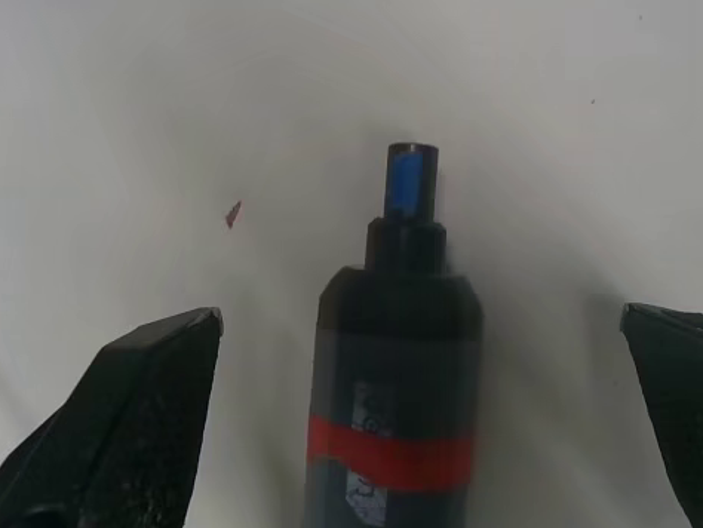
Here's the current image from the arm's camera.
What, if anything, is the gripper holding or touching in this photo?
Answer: The gripper's open jaws don't appear to be holding or touching anything.
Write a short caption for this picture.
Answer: Dark cylindrical object between open gripper jaws
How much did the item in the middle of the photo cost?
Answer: Can't tell from the photo
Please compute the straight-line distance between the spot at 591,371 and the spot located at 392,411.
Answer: about 1.7 inches
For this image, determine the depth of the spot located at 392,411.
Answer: about 4.2 inches
